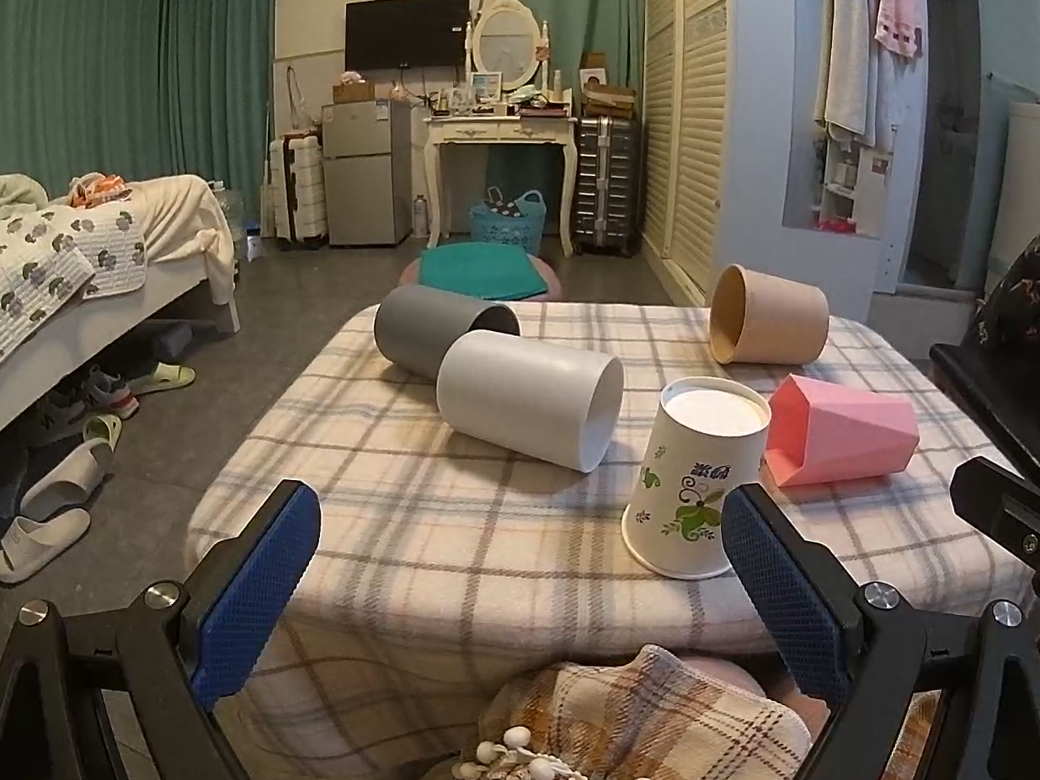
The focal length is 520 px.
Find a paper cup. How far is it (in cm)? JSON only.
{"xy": [695, 483], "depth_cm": 21.3}
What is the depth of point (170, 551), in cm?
79.2
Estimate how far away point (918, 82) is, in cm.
115.9
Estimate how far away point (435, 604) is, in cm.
21.7
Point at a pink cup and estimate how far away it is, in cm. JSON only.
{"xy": [842, 432], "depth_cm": 25.7}
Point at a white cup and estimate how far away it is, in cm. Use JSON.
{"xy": [530, 411], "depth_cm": 29.2}
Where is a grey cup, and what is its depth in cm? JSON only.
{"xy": [438, 331], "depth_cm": 36.8}
